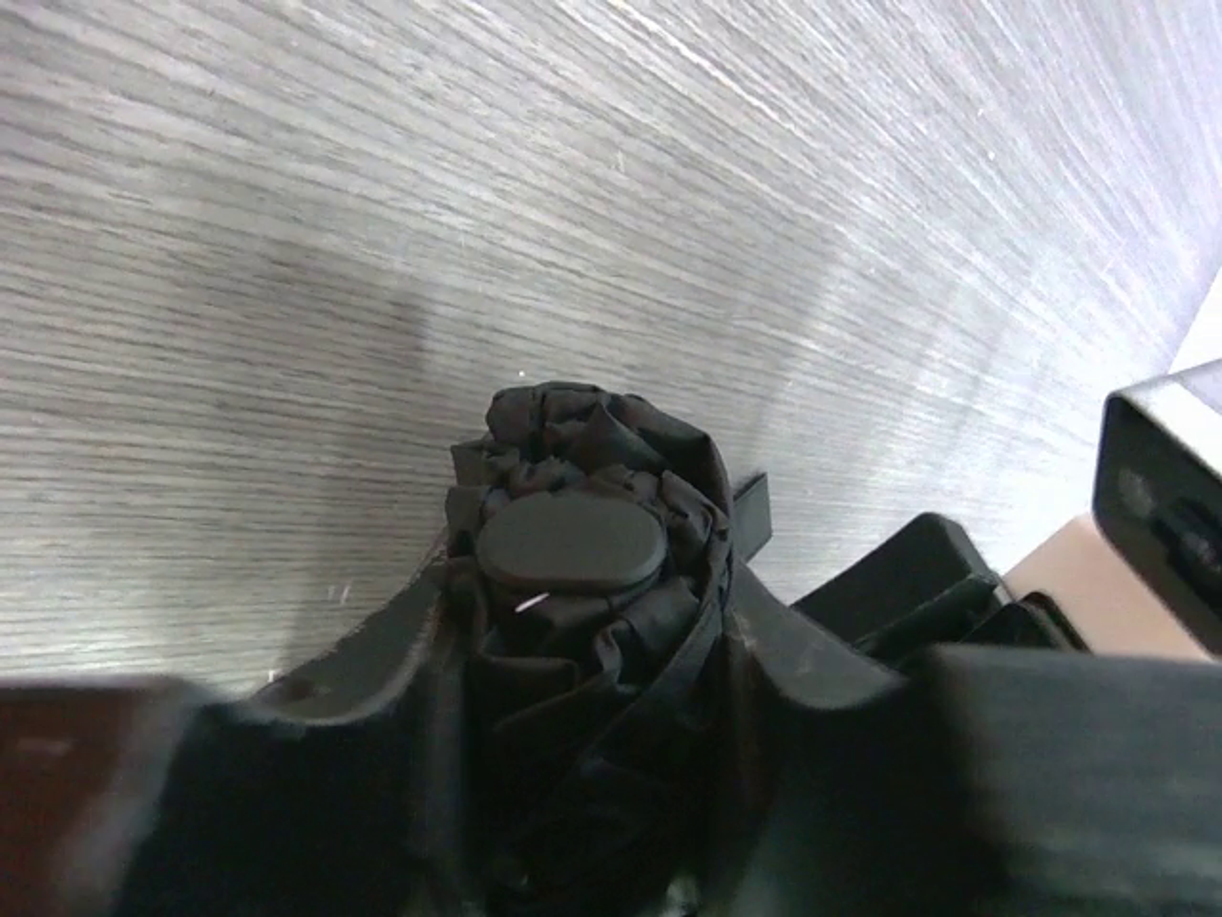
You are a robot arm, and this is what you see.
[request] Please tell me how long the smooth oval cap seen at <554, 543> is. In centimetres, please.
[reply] 2.5 centimetres.
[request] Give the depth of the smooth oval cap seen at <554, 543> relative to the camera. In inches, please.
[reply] 3.9 inches.
